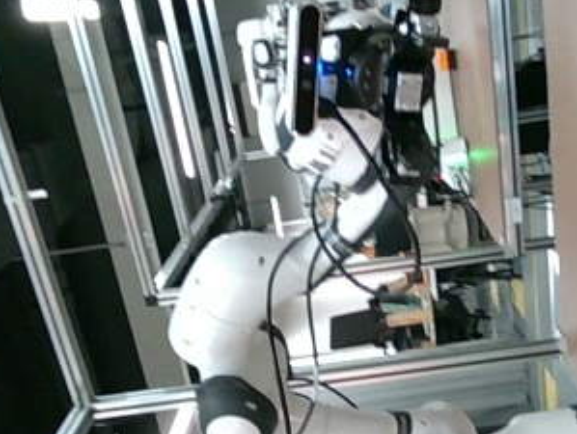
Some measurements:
larger camera distance pixel column 485, row 110 or pixel column 369, row 220 - pixel column 485, row 110
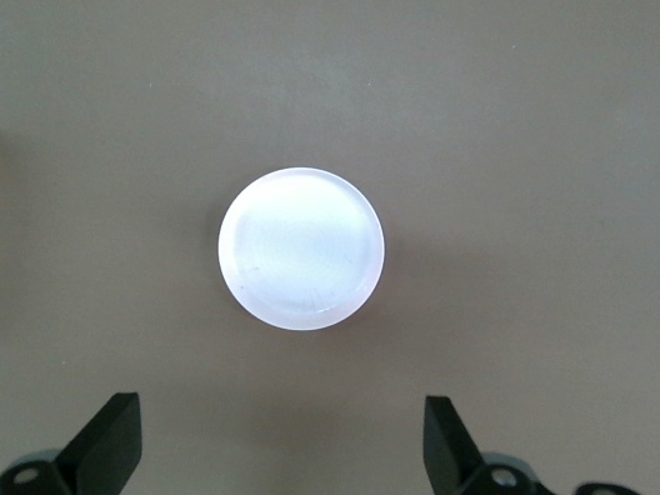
larger camera distance pixel column 515, row 423 or pixel column 274, row 36 - pixel column 515, row 423
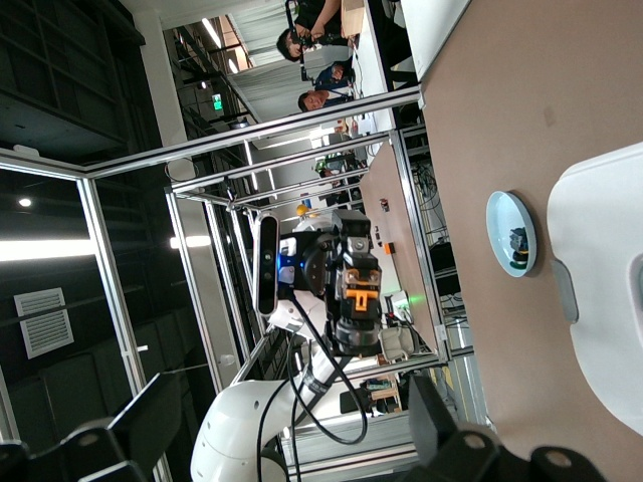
larger camera distance pixel column 603, row 241 or pixel column 390, row 95 - pixel column 390, row 95
